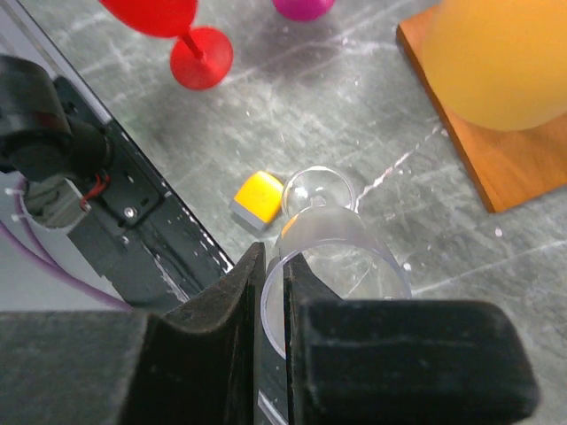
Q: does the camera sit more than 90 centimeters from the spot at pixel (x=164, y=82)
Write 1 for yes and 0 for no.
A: 0
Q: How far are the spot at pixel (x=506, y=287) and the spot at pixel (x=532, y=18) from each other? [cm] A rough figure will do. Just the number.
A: 29
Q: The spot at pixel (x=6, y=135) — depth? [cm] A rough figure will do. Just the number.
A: 26
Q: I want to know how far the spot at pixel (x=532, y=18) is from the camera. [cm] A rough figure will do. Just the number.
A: 12
